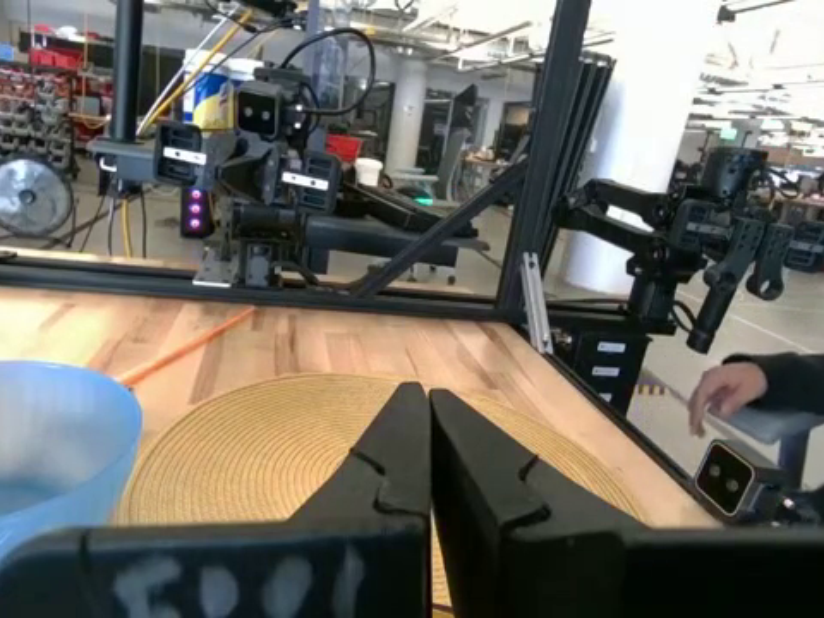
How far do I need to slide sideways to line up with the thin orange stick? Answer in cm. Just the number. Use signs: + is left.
17.9
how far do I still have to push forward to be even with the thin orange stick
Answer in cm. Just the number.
27.5
